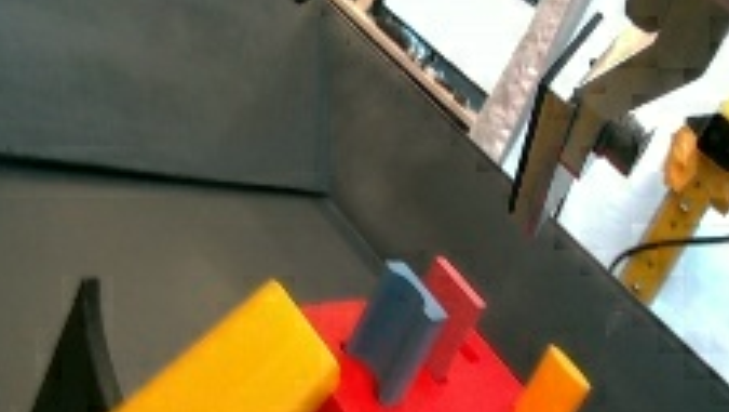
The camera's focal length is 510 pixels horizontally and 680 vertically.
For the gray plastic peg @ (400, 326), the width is 0.041 m.
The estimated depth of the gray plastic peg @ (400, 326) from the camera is 0.299 m.
